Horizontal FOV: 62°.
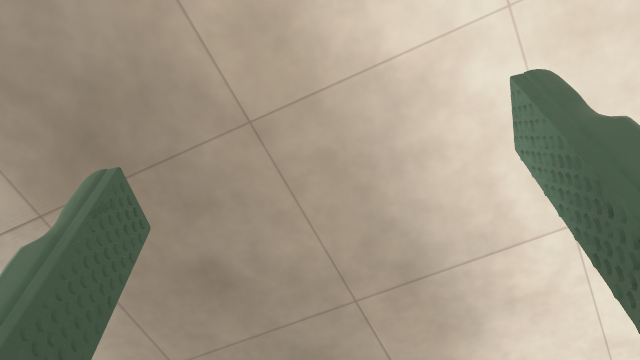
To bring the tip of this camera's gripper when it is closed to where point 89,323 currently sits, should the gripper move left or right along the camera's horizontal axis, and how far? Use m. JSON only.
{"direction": "left", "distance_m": 0.050}

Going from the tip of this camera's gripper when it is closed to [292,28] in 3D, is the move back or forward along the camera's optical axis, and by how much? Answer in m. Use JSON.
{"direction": "forward", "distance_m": 0.961}

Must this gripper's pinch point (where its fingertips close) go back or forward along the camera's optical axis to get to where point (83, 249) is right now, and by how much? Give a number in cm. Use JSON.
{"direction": "back", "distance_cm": 2.5}

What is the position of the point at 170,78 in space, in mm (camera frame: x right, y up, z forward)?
(-324, 220, 1162)

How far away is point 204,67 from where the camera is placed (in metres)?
1.149

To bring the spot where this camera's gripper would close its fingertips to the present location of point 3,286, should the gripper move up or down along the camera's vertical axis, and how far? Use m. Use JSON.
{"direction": "down", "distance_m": 0.027}

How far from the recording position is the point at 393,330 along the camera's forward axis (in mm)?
1550

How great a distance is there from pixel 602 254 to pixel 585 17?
3.825 feet

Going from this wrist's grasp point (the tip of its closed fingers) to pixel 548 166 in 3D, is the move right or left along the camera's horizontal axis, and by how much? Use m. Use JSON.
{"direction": "right", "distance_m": 0.051}

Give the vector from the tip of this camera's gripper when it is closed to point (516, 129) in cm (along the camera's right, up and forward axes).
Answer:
(5.1, 0.7, -1.0)

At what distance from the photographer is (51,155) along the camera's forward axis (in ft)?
4.124

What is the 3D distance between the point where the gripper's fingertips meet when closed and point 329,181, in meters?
1.149

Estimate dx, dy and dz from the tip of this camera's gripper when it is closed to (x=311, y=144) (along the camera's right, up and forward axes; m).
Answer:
(-0.019, 0.076, 1.098)

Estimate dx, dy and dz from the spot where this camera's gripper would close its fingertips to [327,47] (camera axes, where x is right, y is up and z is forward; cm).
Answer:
(1.7, 27.2, 98.2)

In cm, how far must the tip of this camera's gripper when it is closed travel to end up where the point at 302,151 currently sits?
110.9

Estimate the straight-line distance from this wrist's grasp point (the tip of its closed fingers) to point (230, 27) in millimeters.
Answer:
1025

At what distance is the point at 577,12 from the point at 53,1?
3.476ft

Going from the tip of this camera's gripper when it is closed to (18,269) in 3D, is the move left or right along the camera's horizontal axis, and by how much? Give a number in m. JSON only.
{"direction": "left", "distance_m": 0.061}

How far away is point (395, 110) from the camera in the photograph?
1201 millimetres

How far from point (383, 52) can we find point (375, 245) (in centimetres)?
51.0
